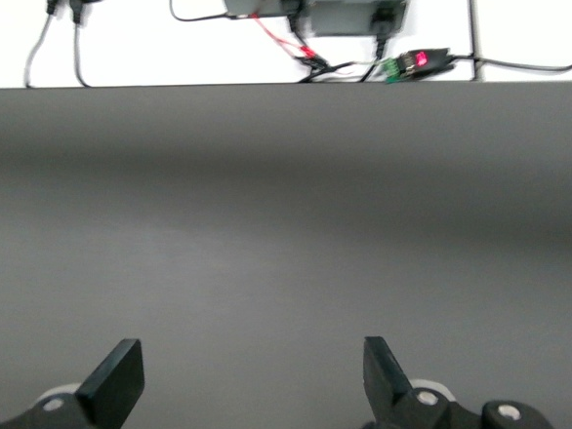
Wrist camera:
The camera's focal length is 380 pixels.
How far does the camera sit from the surface at x=301, y=220? 44.3cm
Would the surface at x=145, y=264 be more than 23cm from the camera in this shot? yep
The surface at x=81, y=398 and the surface at x=469, y=309: which is further from the camera? the surface at x=469, y=309
